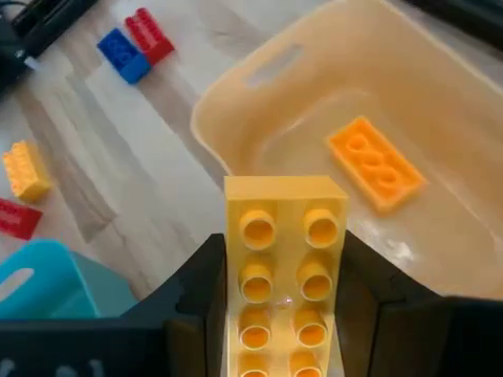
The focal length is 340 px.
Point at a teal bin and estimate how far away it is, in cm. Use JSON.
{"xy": [62, 279], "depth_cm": 27.3}
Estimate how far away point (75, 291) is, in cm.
28.9
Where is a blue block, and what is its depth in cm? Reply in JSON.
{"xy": [131, 64], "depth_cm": 35.1}
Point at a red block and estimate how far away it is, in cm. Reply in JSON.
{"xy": [5, 216], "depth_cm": 34.0}
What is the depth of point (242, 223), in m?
0.086
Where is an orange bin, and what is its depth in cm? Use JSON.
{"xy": [355, 64], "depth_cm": 24.9}
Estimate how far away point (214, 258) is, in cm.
8.5
